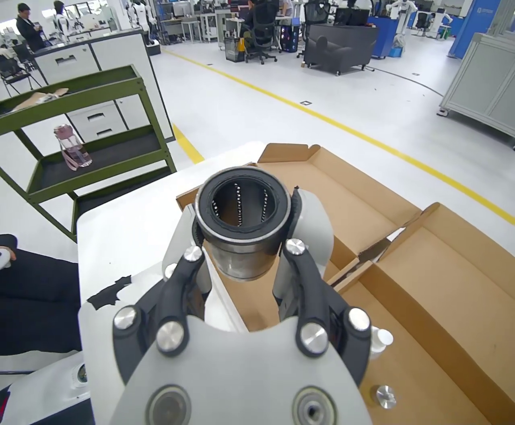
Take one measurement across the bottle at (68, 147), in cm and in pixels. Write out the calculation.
Actual size ≈ 10.4 cm
Edges: (62, 152), (80, 141)
Size in the image = √((80 − 62)² + (152 − 141)²) = 21 px
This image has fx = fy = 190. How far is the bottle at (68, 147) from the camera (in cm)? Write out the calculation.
Distance = focal length × actual size / size in the image = 190 × 10.4 / 21 = 94.1 cm
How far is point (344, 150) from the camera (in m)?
1.60
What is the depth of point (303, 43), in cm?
410.0
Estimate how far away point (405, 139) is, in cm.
166.8
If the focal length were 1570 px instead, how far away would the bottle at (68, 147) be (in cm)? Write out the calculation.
Distance = focal length × actual size / size in the image = 1570 × 10.4 / 21 = 777.5 cm
